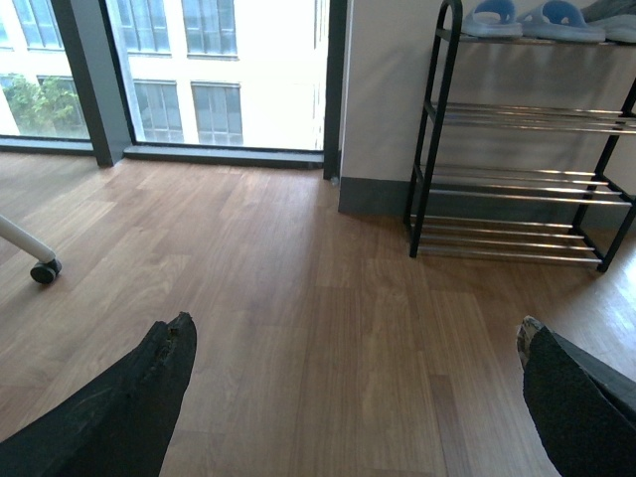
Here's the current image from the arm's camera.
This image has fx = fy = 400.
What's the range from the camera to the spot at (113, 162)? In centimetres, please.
156.1 centimetres.
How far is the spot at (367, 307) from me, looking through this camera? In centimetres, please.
85.1 centimetres.
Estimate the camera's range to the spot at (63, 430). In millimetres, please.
62 millimetres.
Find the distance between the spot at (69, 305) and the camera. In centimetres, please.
85.3 centimetres.
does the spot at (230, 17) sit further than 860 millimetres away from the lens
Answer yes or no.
Yes.
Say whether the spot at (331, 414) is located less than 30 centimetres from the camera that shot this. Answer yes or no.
No.
